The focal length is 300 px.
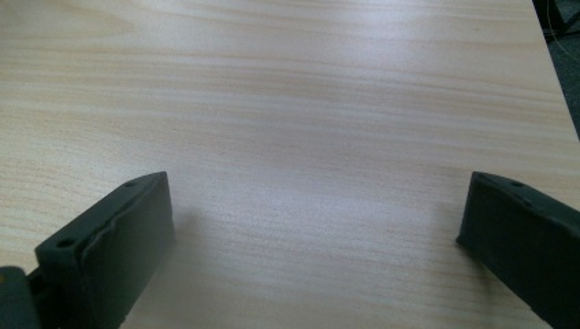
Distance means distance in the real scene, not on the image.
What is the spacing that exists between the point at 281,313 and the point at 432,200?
65mm

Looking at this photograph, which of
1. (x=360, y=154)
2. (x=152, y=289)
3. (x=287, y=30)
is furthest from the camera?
(x=287, y=30)

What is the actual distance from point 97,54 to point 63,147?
49 mm

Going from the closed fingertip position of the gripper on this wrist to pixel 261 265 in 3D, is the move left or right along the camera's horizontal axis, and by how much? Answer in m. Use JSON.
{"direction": "left", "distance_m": 0.018}

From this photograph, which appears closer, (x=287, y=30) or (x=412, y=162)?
(x=412, y=162)

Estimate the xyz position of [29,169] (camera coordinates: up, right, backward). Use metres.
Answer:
(-0.002, -0.097, -0.110)

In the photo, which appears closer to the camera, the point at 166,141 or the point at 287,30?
the point at 166,141

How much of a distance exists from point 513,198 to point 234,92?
0.337 feet

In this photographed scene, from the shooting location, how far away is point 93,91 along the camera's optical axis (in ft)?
0.41

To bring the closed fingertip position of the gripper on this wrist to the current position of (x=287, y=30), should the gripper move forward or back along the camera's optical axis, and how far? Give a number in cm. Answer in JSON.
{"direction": "forward", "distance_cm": 3.1}

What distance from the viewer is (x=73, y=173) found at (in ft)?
0.36

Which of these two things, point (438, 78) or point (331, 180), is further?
point (438, 78)

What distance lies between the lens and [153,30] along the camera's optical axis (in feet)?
0.47

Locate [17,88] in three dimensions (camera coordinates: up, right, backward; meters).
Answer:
(0.032, -0.117, -0.126)

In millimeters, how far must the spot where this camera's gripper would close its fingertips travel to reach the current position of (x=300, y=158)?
10

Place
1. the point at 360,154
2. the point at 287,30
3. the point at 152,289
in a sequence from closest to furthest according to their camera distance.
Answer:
the point at 152,289 → the point at 360,154 → the point at 287,30

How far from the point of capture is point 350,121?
12.1 cm

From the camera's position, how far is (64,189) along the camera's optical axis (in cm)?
10.7

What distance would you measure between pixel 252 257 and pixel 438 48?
0.12 m

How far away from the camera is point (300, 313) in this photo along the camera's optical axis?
0.09 meters

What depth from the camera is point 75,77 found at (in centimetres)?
12.9

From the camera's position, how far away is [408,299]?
0.09 metres

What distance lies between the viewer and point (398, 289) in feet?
0.31

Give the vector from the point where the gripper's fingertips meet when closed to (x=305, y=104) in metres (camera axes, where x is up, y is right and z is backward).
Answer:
(0.031, -0.002, -0.012)

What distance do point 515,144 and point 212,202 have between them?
119 mm

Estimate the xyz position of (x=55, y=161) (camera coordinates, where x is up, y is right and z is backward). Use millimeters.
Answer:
(1, -89, -112)
